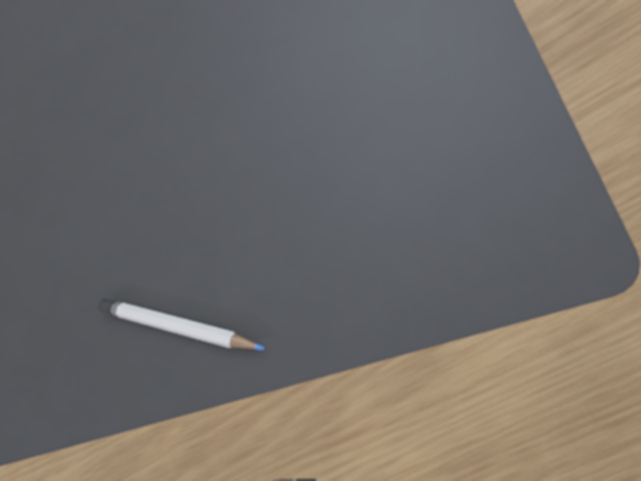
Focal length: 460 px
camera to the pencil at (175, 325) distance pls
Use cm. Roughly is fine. 24 centimetres
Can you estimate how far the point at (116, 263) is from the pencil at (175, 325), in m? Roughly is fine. 0.06 metres
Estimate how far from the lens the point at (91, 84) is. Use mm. 297 millimetres
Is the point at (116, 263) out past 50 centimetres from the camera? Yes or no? no
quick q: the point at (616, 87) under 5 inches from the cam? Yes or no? no
